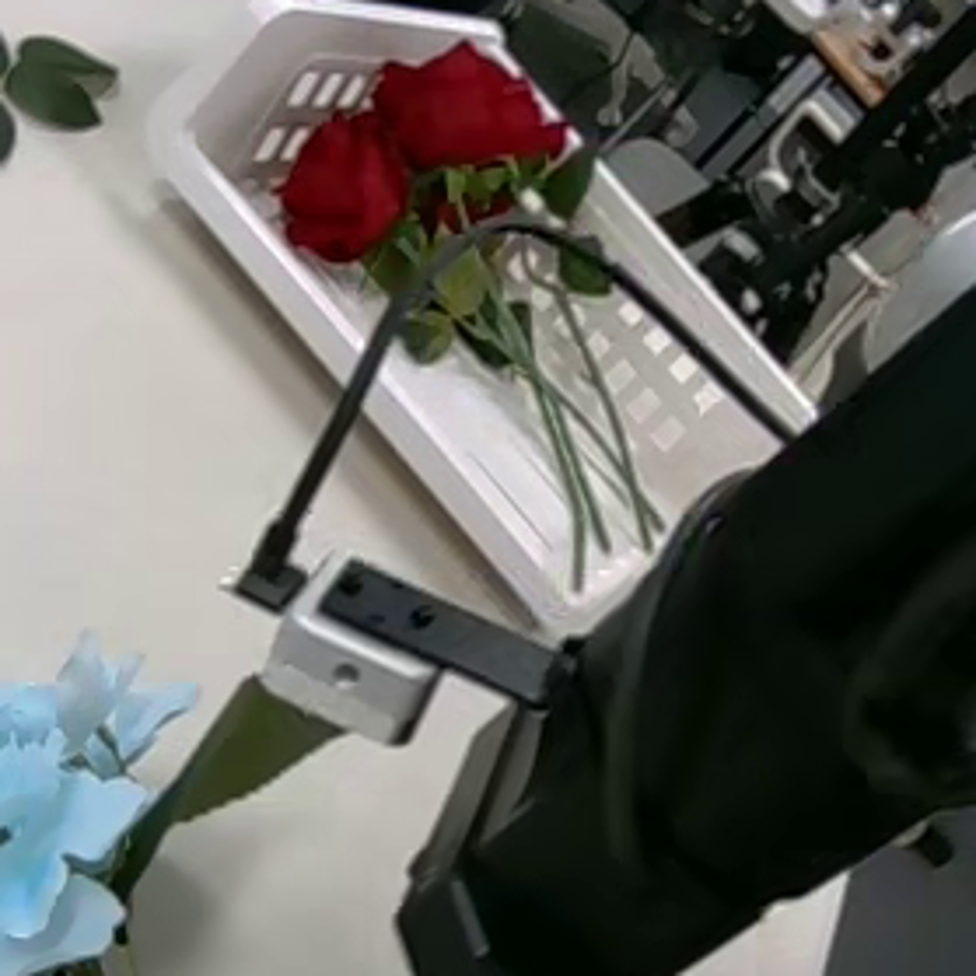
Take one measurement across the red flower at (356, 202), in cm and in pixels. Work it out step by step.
Actual size: about 6.8 cm
Edge pixels: (300, 146), (387, 233)
Apparent size = sqrt((387 - 300)^2 + (233 - 146)^2) = 123 px
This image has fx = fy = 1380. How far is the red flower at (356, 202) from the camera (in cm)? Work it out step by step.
Distance = focal length * actual size / apparent size = 1380 * 6.8 / 123 = 76.3 cm
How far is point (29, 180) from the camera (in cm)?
66.5
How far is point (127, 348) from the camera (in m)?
0.64
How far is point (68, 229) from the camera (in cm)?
66.1
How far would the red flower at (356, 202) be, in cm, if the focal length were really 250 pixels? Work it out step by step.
Distance = focal length * actual size / apparent size = 250 * 6.8 / 123 = 13.8 cm
